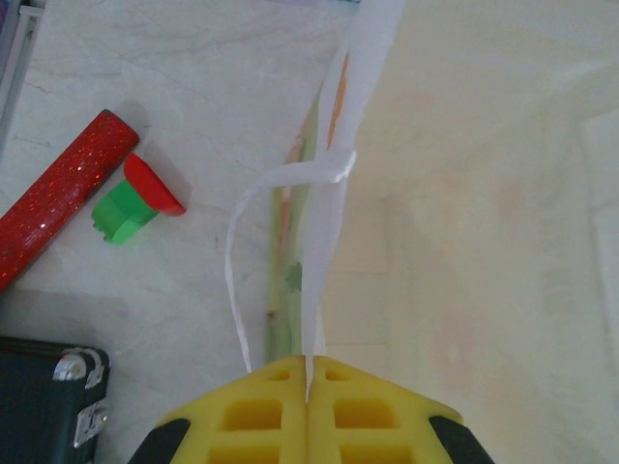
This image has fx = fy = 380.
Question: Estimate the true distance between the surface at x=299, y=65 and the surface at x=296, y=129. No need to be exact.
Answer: About 7 cm.

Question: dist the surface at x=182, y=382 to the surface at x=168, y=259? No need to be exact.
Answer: I'd say 11 cm.

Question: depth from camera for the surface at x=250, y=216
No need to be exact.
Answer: Maybe 36 cm.

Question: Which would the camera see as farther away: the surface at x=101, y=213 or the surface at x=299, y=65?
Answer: Farther: the surface at x=299, y=65

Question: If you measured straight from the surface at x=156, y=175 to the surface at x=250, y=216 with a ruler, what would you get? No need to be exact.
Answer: Roughly 10 cm in a straight line.

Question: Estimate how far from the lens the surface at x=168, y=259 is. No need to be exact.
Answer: The surface at x=168, y=259 sits about 35 cm away.

